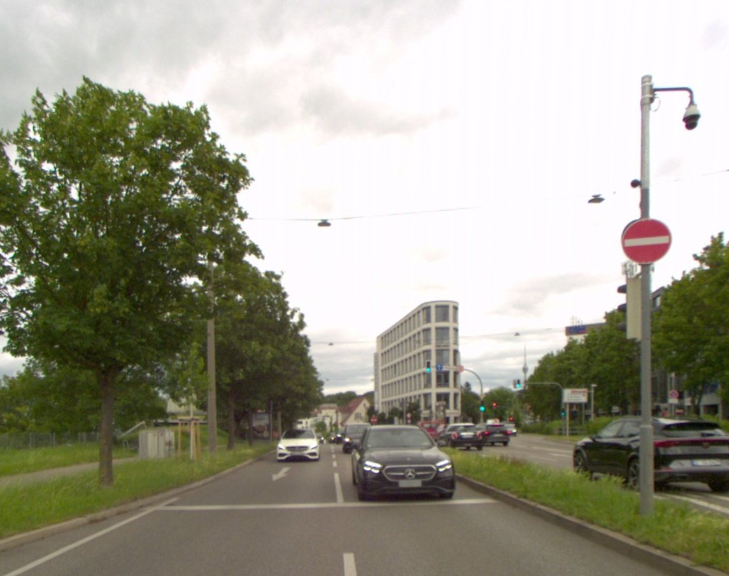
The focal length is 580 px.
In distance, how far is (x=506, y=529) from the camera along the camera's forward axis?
8432 mm

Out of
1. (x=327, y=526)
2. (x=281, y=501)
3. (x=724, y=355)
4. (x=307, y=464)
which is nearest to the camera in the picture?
(x=327, y=526)

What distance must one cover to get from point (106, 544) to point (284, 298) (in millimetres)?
23377

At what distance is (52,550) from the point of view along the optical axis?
23.3 ft

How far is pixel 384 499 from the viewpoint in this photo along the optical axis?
11945 millimetres

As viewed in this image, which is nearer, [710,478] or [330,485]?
[710,478]

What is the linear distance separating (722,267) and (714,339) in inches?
191

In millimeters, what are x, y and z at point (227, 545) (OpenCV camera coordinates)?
(-1936, 3526, 7377)

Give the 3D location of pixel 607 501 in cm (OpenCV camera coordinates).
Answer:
(356, 314, 836)

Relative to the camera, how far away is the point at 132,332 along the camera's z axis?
1221 centimetres

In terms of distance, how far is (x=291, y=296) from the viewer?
3087 cm

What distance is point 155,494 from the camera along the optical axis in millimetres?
11664

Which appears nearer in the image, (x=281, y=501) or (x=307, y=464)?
(x=281, y=501)

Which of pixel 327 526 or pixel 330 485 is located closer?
pixel 327 526

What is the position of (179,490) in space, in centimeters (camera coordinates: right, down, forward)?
(-446, 475, 1288)

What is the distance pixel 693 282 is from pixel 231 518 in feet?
150

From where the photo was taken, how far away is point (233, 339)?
26.4 meters

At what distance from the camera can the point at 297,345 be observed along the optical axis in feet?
93.9

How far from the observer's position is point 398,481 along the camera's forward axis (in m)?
11.4

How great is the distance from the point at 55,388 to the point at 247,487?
74.1 feet

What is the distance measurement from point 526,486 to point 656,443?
13.9 feet

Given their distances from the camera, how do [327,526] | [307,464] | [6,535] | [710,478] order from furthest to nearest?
[307,464] → [710,478] → [327,526] → [6,535]

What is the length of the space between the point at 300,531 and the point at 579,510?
4147 millimetres
